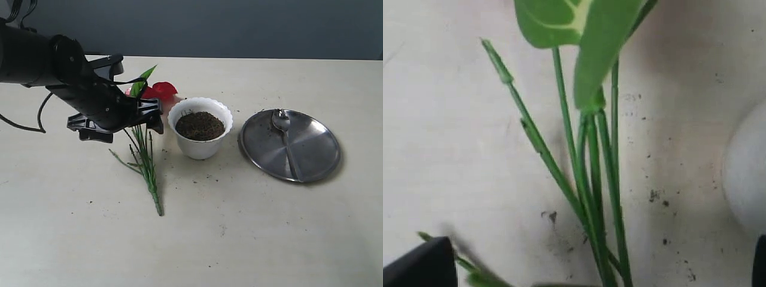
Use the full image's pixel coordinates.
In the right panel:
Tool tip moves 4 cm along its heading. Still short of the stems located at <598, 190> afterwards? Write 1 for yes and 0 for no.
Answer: 1
